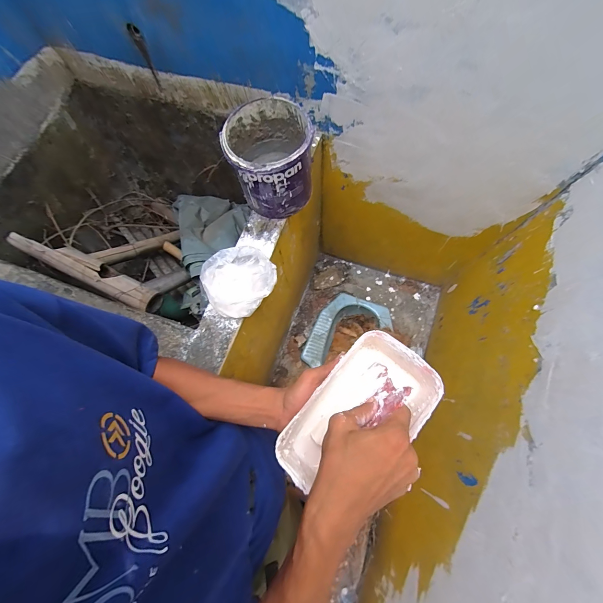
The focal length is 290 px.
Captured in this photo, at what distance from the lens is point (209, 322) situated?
2.214ft

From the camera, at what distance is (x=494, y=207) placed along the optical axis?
0.84 m

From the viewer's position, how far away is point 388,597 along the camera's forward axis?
88.2cm

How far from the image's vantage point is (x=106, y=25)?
2.596 feet

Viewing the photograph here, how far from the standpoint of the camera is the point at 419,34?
52.7 centimetres

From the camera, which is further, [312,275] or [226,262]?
[312,275]

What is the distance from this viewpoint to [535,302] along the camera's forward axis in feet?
2.23

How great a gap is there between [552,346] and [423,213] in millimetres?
552

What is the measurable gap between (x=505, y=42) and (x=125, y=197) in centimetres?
129.6

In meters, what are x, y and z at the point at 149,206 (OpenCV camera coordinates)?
(-0.706, -0.440, 1.363)

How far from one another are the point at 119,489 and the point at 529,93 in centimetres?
86.9

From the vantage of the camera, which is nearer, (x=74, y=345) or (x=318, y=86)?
(x=74, y=345)

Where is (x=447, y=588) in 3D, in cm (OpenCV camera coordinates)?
(32.0, 63.0, 64.3)

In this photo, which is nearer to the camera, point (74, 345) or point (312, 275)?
point (74, 345)

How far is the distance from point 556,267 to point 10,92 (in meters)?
1.45

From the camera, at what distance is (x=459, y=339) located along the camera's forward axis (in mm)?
1020

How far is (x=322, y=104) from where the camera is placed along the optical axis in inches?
28.86

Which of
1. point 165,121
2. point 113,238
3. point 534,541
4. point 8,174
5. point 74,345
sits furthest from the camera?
point 113,238

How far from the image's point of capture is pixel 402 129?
72.7 centimetres

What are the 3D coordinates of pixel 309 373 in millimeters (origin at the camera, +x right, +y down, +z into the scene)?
(10, 94, 383)

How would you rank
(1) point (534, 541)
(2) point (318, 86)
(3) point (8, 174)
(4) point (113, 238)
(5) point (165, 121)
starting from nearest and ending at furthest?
(1) point (534, 541)
(2) point (318, 86)
(3) point (8, 174)
(5) point (165, 121)
(4) point (113, 238)

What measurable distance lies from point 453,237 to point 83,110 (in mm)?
1336

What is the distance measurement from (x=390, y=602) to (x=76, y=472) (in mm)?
1084
